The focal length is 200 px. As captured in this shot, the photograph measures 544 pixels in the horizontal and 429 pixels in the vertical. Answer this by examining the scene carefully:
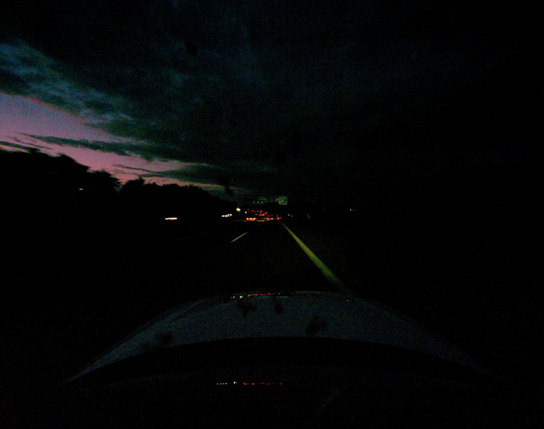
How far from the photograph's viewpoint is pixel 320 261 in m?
6.48

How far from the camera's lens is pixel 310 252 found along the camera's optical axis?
26.7ft

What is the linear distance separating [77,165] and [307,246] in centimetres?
4631

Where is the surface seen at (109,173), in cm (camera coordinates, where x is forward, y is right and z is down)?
(4310, -3531, -834)

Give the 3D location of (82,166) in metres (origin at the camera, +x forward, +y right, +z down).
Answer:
(36.74, -34.86, -8.40)

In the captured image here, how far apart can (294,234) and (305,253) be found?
7240 millimetres

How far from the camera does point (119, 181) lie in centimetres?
4435

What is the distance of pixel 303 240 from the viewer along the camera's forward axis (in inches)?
465

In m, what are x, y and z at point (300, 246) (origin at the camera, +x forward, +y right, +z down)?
(9.55, 1.14, 1.55)

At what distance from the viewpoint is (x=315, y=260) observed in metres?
6.62

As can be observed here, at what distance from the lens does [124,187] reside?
185 ft

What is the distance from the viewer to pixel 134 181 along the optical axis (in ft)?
190

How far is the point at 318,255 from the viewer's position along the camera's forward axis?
756 centimetres

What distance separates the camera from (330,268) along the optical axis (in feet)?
18.7
